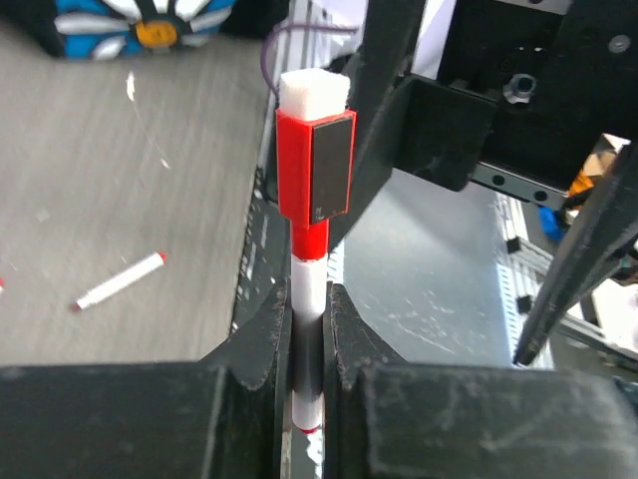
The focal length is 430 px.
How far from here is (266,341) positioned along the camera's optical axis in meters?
0.090

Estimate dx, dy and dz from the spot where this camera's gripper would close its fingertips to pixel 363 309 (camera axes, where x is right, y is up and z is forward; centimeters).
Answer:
(5.7, -6.4, 36.1)

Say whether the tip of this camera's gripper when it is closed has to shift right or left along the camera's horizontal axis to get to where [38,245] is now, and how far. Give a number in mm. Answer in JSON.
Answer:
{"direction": "left", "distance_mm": 214}

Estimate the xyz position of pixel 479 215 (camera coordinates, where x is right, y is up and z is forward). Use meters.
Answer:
(0.286, 0.043, 0.772)

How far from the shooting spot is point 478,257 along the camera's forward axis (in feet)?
2.331

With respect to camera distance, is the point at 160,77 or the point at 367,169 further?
the point at 160,77

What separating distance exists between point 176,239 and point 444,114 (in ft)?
0.950

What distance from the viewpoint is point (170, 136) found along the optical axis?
1.451ft

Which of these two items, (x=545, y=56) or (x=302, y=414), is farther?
(x=545, y=56)

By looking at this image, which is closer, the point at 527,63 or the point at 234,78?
the point at 527,63

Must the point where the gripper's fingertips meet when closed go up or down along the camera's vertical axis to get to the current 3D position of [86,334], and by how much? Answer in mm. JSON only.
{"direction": "down", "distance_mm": 55}

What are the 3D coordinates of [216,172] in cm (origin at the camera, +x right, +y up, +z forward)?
(-11.0, 7.2, 46.0)

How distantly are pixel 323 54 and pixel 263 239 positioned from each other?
0.352 meters

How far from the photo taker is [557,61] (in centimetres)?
15.6

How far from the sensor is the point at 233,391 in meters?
0.040

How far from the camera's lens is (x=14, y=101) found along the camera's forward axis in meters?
0.359

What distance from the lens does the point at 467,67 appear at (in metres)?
0.183

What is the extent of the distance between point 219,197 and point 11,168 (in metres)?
0.182

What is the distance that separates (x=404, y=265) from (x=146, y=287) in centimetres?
34.5

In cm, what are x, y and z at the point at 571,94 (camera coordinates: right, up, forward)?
(9.3, 5.4, 16.0)

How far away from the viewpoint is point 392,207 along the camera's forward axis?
62.2 centimetres

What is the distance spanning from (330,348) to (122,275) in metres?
0.312

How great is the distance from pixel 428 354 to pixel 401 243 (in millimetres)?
152

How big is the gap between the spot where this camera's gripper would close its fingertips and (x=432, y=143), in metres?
0.101

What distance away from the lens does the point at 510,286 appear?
739 millimetres

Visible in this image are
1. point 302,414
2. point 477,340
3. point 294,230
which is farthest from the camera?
point 477,340

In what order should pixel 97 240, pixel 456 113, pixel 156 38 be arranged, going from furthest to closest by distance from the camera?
pixel 156 38
pixel 97 240
pixel 456 113
